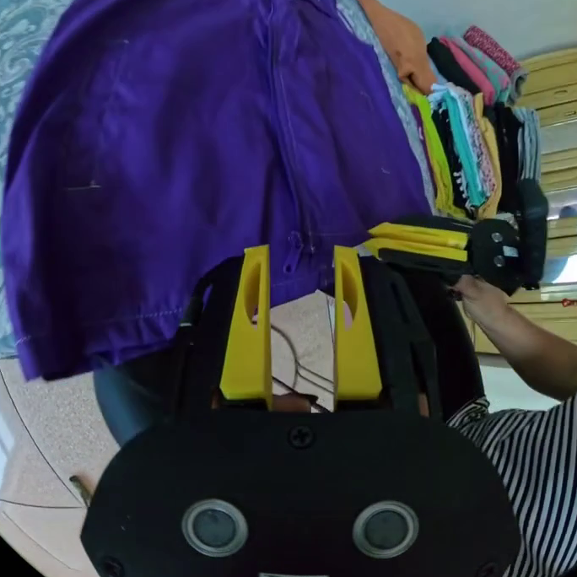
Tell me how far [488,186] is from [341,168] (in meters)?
0.55

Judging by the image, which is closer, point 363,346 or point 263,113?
point 363,346

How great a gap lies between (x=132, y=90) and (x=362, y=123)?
1.336ft

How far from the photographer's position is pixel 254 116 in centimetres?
25.5

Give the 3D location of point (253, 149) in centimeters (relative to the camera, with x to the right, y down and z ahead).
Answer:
(-4.5, -16.8, 25.7)

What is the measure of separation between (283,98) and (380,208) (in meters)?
0.26

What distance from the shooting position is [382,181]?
42.2 centimetres

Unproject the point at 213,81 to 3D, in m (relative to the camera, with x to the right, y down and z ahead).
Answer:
(-0.100, -0.256, 0.218)

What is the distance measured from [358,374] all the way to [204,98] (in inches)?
12.39

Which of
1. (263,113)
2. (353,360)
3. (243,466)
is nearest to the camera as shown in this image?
(243,466)

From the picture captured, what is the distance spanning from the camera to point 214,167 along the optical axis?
23.3 centimetres

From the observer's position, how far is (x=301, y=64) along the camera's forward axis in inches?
11.11

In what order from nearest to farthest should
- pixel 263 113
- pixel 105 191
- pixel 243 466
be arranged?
pixel 243 466 < pixel 105 191 < pixel 263 113

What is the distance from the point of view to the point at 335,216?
12.92 inches

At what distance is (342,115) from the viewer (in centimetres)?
35.1

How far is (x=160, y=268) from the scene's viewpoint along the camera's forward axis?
0.21 m

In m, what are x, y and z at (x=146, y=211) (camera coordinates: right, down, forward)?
(-0.138, -0.070, 0.197)

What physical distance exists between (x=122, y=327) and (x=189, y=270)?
0.09m

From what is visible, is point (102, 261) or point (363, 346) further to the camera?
point (102, 261)

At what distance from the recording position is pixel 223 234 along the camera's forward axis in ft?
0.80

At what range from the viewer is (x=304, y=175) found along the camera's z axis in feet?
0.96

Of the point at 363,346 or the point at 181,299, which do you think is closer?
the point at 363,346

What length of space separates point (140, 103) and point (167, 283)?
0.20 m
